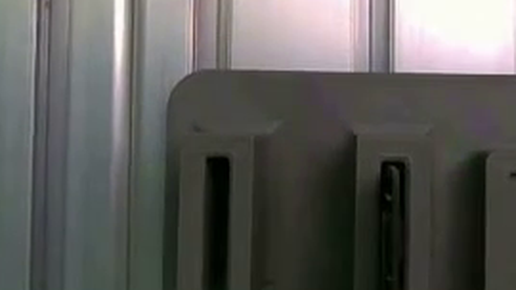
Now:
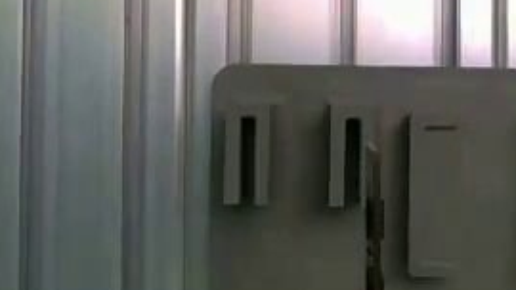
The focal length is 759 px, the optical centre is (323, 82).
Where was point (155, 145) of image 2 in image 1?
[81, 197]
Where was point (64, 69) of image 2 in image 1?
out of view
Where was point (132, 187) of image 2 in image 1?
[45, 263]
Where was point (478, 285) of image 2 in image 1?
out of view
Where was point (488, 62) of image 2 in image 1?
out of view
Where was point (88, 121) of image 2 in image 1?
out of view
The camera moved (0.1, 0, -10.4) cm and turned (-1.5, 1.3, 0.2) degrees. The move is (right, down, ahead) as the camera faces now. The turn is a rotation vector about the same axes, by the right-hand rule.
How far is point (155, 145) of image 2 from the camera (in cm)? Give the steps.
Same point in image 1: (81, 197)
Lens distortion: small
Without the rotation = (81, 197) rotated by (1.5, -1.3, -0.2) degrees = (63, 178)
Shift in x = 63 − 155 = -92 px
Pixels from centre = 63 − 323 = -260 px
Depth = (focal length × move right − pixels from centre × move ahead) / shift = (759 × 0.1 − (-260) × (-10.4)) / (-92) = (75.9 − 2704) / (-92) = -2628.1 / (-92) = 28.6 cm
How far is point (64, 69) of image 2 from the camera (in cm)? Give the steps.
Same point in image 1: out of view, so can't triangulate
Depth by eye ≈ 28.8 cm
